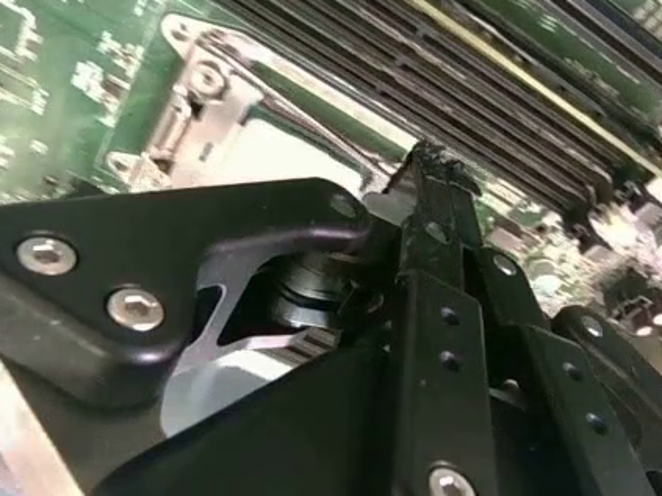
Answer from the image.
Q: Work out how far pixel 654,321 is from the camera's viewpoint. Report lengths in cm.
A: 20.4cm.
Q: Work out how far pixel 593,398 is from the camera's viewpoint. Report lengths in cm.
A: 8.5cm.
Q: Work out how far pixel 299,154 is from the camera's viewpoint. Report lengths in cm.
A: 18.5cm.
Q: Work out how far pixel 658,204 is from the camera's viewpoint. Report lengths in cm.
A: 16.5cm.
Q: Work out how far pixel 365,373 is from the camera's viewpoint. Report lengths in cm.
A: 8.3cm.
